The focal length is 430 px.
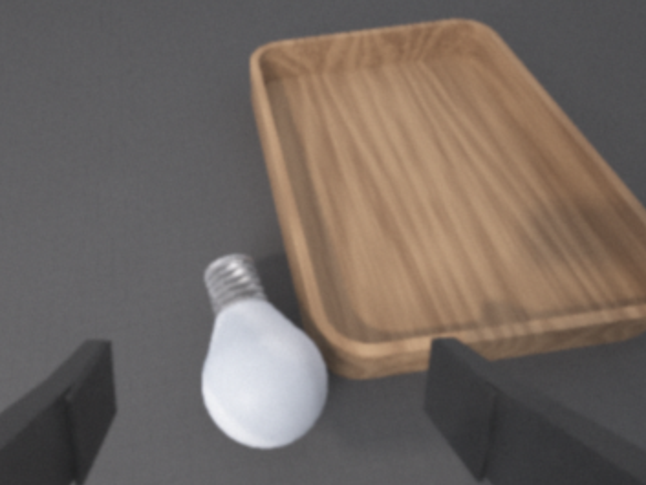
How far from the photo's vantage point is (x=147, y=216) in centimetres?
24.7

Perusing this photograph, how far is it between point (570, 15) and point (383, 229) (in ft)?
0.948

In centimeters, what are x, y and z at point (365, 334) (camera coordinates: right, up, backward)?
(1.9, -4.5, -21.6)

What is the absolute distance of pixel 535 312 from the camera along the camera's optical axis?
0.235m

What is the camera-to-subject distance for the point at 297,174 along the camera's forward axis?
0.275 metres

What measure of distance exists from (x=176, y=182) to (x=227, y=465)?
0.561 feet

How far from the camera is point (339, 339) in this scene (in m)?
0.184

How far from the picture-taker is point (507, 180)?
28.7 centimetres

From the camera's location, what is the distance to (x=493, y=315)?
0.231 m

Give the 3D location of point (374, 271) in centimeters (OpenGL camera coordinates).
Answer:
(2.5, -1.6, -23.8)

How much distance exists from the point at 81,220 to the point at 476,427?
233 mm

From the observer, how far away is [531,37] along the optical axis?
0.388 metres

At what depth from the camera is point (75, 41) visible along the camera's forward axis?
0.349 metres

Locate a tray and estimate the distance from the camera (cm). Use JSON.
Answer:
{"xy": [449, 204], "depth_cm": 27.2}

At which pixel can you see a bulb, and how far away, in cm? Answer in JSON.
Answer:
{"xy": [258, 361], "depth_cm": 15.3}

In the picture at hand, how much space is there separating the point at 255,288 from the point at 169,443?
7.9cm
